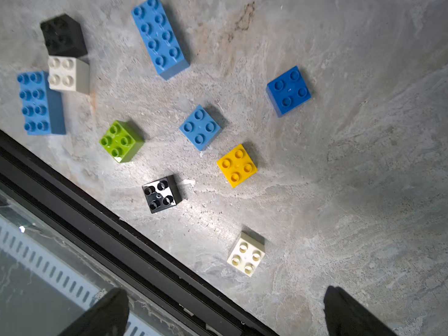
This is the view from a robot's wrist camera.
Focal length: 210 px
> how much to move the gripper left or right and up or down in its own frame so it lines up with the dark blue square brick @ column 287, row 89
right: 2.4 inches and up: 2.8 inches
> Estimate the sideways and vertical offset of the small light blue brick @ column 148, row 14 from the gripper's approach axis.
left: 3.0 inches and up: 5.3 inches
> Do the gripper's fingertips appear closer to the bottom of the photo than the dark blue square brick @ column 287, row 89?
yes
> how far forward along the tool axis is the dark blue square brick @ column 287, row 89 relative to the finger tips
6.1 inches
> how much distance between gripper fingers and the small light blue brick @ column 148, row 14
9.7 inches
